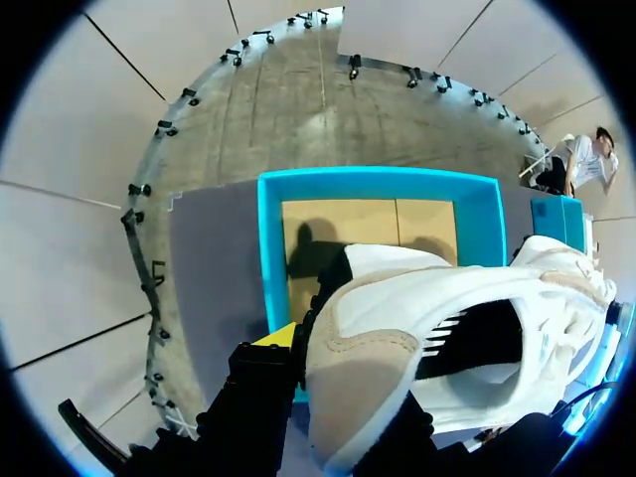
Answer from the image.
Query: Let me know whether the spot at [318, 243] is farther from the camera than 24 cm. Write 1 for yes and 0 for no.
Result: 1
Query: Has the spot at [202, 148] got more than 59 cm of space between it and the camera? Write 1 for yes and 0 for no.
Result: 1
Query: Tell me if the spot at [189, 370] is nearer to the camera than 300 cm. Write 1 for yes and 0 for no.
Result: 1
Query: Please determine whether the spot at [283, 218] is closer to the camera than the spot at [298, 97]. Write 1 for yes and 0 for no.
Result: 1
Query: I'd like the distance from the camera to the spot at [405, 112]. No need to be exact.
Result: The spot at [405, 112] sits about 119 cm away.
Query: I want to know how far the spot at [160, 145] is from the camera. No need to be exact.
Result: It's 113 cm away.
Query: Please compute the straight-line distance between the spot at [283, 218] and the spot at [160, 145]. No need to be exact.
Result: I'd say 152 cm.
